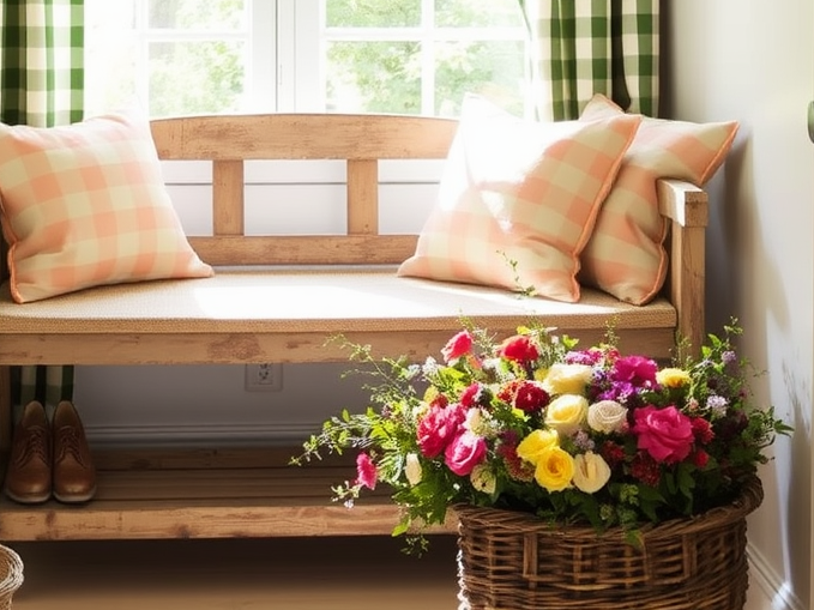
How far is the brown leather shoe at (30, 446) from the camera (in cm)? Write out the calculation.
Edge pixels: (32, 400), (32, 505)
Real size across the line of sight ≈ 21.1 cm
Size in pixels = 505 - 400 = 105 px
Focal length ≈ 1610 px
Depth = focal length × real size / size in pixels = 1610 × 21.1 / 105 = 323.5 cm
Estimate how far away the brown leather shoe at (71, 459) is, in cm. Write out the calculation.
Edge pixels: (70, 401), (70, 505)
Real size across the line of sight ≈ 20.7 cm
Size in pixels = 505 - 401 = 104 px
Depth = focal length × real size / size in pixels = 1610 × 20.7 / 104 = 320.5 cm
